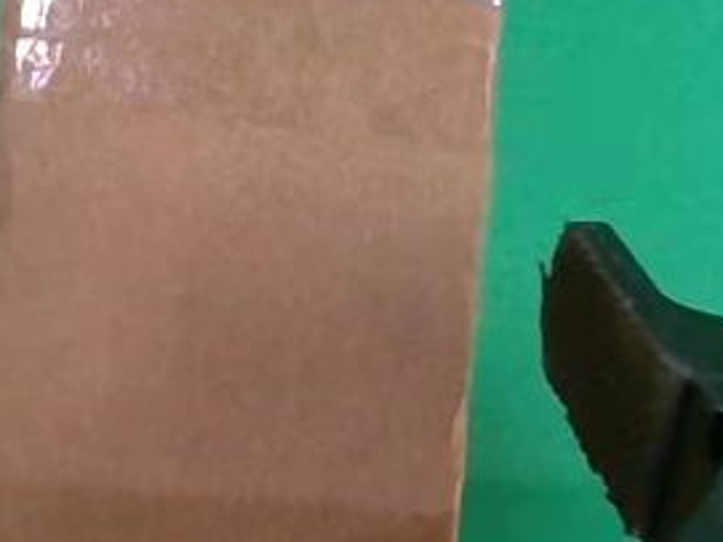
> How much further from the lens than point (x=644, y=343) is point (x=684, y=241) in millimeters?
Roughly 252 millimeters.
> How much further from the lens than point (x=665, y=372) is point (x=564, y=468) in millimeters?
Roughly 255 millimeters.
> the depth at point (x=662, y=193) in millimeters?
Roughly 387 millimeters.
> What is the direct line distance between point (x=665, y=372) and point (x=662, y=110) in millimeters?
Roughly 268 millimeters.
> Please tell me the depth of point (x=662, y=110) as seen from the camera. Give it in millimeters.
Roughly 386 millimeters.
